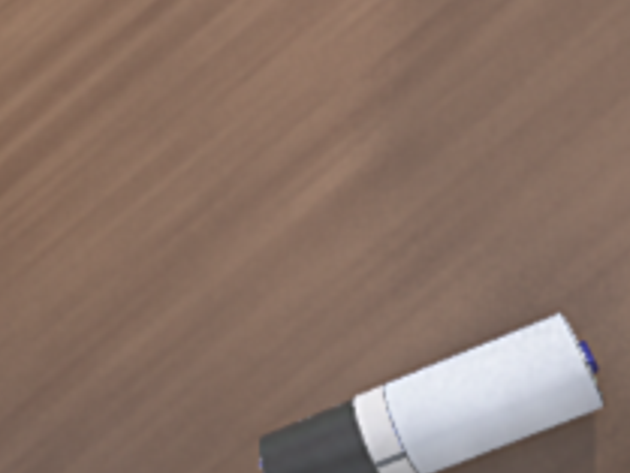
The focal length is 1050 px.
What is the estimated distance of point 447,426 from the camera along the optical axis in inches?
6.10

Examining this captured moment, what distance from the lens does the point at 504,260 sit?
6.81 inches

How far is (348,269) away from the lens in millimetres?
180

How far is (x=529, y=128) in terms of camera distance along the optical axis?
0.18 meters

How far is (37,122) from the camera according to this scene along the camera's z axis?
20.5 cm

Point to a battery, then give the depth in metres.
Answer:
[429, 420], 0.155 metres

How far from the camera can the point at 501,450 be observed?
166mm
